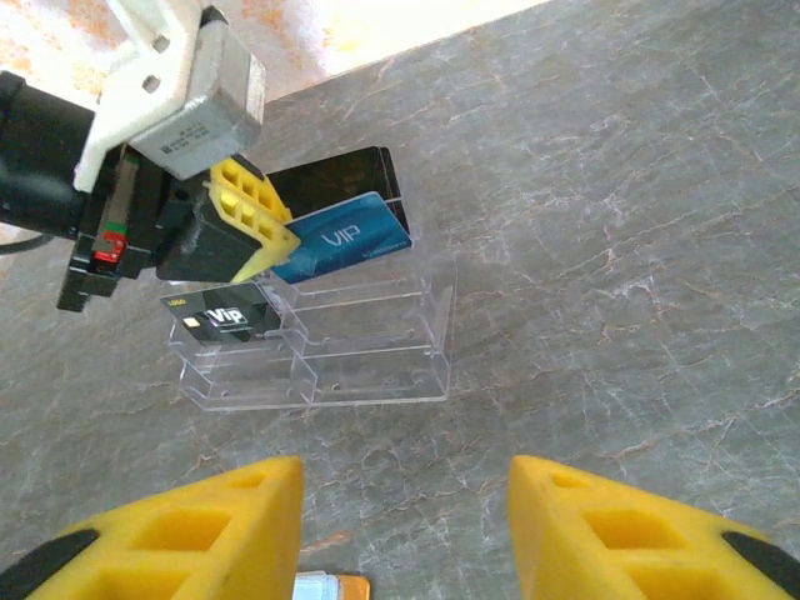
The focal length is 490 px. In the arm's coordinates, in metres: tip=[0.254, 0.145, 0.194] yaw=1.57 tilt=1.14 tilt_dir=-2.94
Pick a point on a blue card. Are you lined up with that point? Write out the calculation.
Blue card: pixel (340, 239)
Going straight down, the gripper lands at: (563, 584)
Error right in the picture ≈ -0.076 m
Error up in the picture ≈ 0.162 m
Picture right, in the arm's axes = (cos(yaw), sin(yaw)) = (cos(1.57), sin(1.57)) = (0.001, 1.000)
Picture up, in the arm's axes = (-sin(yaw), cos(yaw)) = (-1.000, 0.001)
Move = error right × picture right + error up × picture up = -0.076 × (0.001, 1.000) + 0.162 × (-1.000, 0.001) = (-0.162, -0.076) m
Goal = tip + move = (0.254, 0.145) + (-0.162, -0.076) = (0.092, 0.069) m
Length of the move = √((-0.162)² + (-0.076)²) = 0.179 m
Lined up (within 0.02 m)? 0.179 ≥ 0.02, so no
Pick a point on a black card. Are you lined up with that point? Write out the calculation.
Black card: pixel (224, 320)
Going straight down, the gripper lands at: (563, 584)
Error right in the picture ≈ -0.195 m
Error up in the picture ≈ 0.166 m
Picture right, in the arm's axes = (cos(yaw), sin(yaw)) = (cos(1.57), sin(1.57)) = (0.001, 1.000)
Picture up, in the arm's axes = (-sin(yaw), cos(yaw)) = (-1.000, 0.001)
Move = error right × picture right + error up × picture up = -0.195 × (0.001, 1.000) + 0.166 × (-1.000, 0.001) = (-0.166, -0.195) m
Goal = tip + move = (0.254, 0.145) + (-0.166, -0.195) = (0.088, -0.050) m
Length of the move = √((-0.166)² + (-0.195)²) = 0.256 m
Lined up (within 0.02 m)? 0.256 ≥ 0.02, so no
